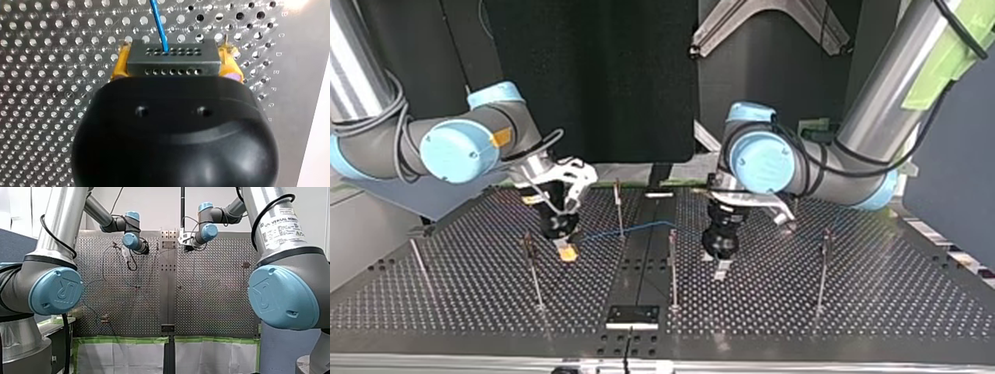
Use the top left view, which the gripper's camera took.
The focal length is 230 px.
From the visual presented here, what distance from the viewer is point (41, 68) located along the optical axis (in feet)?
0.983

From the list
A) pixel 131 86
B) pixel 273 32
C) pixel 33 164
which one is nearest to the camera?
pixel 131 86

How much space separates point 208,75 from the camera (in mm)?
122

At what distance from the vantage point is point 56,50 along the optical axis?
28.7 cm

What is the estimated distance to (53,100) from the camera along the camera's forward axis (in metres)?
0.321

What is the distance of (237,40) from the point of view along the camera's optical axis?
0.251 m

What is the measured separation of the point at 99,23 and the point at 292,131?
26.4 cm

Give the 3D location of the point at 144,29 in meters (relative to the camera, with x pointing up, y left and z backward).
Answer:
(0.073, 0.023, -0.260)

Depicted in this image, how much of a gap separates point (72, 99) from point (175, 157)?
27.8 cm

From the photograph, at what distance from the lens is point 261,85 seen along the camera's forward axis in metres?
0.268

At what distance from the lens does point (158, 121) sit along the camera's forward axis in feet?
0.240

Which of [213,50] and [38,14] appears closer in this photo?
[213,50]

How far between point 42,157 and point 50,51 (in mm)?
178

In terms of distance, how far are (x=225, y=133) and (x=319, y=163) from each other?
1.044ft

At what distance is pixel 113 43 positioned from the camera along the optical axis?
27.2cm

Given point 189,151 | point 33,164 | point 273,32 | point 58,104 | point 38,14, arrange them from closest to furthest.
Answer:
1. point 189,151
2. point 273,32
3. point 38,14
4. point 58,104
5. point 33,164

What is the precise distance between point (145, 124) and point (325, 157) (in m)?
0.329

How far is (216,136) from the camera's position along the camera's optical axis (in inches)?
2.74

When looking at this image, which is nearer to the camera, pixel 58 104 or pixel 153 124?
pixel 153 124

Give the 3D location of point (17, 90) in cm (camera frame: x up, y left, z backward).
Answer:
(0.8, 20.1, -32.0)

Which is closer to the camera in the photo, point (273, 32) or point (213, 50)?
point (213, 50)

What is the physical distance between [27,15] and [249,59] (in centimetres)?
25.9

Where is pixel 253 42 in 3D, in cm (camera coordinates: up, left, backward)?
(5.7, -9.5, -24.9)
